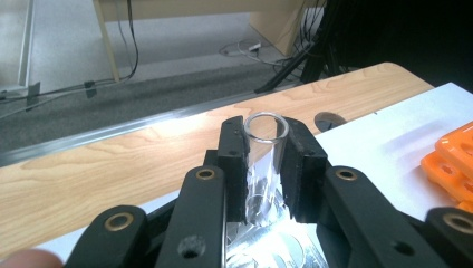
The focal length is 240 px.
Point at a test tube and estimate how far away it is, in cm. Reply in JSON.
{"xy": [270, 149], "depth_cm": 8.7}
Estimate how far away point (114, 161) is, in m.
0.244
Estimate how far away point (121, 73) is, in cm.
145.6
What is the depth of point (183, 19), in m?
2.062
